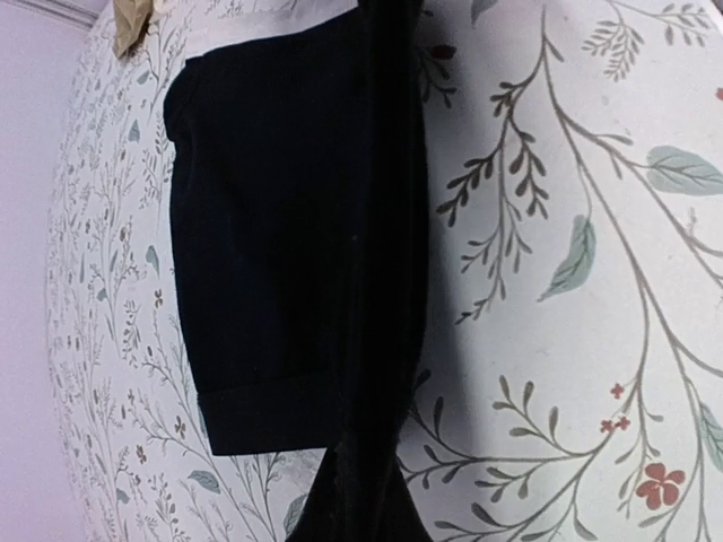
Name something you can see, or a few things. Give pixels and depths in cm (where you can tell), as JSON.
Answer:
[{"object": "white band", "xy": [271, 28]}, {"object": "black underwear", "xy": [271, 248], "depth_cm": 15.9}]

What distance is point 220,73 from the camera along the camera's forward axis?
19.1 centimetres

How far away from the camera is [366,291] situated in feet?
0.434

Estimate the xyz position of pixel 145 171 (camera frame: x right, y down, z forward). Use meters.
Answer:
(-0.162, -0.072, 0.256)

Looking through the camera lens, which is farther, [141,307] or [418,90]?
[141,307]

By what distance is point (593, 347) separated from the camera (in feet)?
0.316

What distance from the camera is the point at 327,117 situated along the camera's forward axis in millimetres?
152

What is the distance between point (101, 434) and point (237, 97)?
330mm

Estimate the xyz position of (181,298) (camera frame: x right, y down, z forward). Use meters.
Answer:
(-0.094, 0.017, 0.189)

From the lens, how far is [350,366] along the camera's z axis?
0.130m

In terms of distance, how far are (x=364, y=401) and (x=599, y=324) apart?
7.9cm

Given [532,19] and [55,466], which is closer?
[532,19]

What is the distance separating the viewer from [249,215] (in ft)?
0.545

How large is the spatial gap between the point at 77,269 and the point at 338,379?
14.39 inches

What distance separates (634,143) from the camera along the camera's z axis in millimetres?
92

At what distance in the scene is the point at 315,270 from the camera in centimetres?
14.9

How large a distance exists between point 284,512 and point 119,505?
10.10 inches

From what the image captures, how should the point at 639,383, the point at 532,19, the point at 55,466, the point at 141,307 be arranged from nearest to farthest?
the point at 639,383
the point at 532,19
the point at 141,307
the point at 55,466
